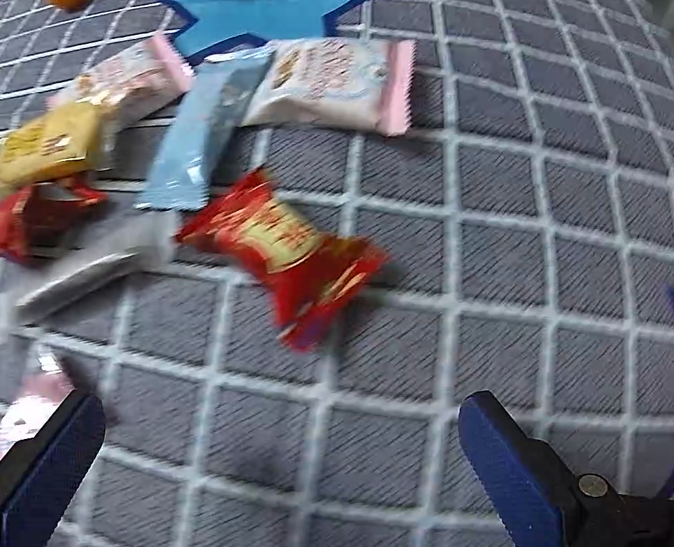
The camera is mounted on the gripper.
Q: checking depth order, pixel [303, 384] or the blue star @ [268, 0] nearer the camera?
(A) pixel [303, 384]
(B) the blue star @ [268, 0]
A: A
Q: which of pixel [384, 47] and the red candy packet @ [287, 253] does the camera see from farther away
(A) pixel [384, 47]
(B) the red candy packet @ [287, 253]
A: A
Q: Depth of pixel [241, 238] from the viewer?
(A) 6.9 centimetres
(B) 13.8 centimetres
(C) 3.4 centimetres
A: B
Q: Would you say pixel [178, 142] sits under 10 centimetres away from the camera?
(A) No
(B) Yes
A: A
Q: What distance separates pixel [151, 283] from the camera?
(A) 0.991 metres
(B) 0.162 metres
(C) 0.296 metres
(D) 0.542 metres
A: B
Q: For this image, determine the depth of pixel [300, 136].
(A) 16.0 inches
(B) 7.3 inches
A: B
